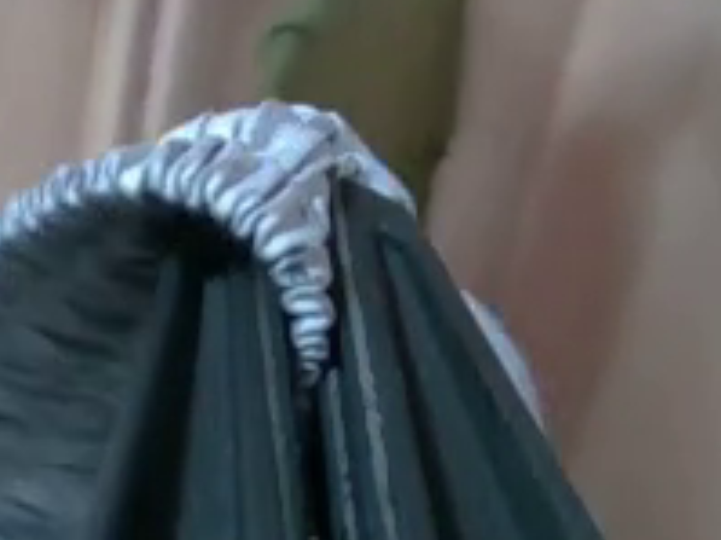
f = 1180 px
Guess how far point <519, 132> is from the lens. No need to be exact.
approximately 704mm
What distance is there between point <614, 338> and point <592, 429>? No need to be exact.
approximately 65mm
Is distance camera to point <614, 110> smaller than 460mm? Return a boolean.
false
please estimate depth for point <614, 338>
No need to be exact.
approximately 725mm
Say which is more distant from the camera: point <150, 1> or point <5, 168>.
point <5, 168>
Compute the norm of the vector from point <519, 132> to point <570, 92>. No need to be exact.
approximately 39mm
